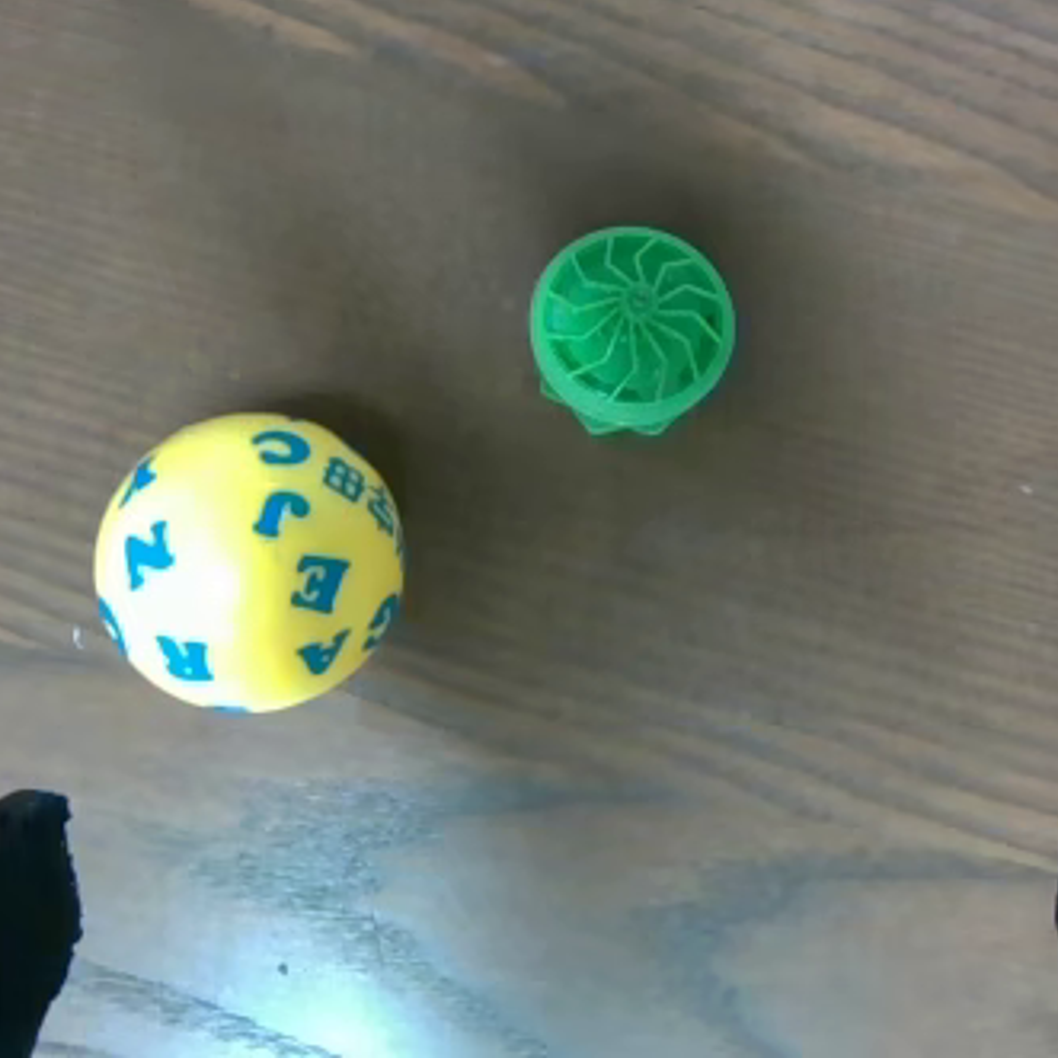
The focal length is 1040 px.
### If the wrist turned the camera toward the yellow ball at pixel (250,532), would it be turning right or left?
left

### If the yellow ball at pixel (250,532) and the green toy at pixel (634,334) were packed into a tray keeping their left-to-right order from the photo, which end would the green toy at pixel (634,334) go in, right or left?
right

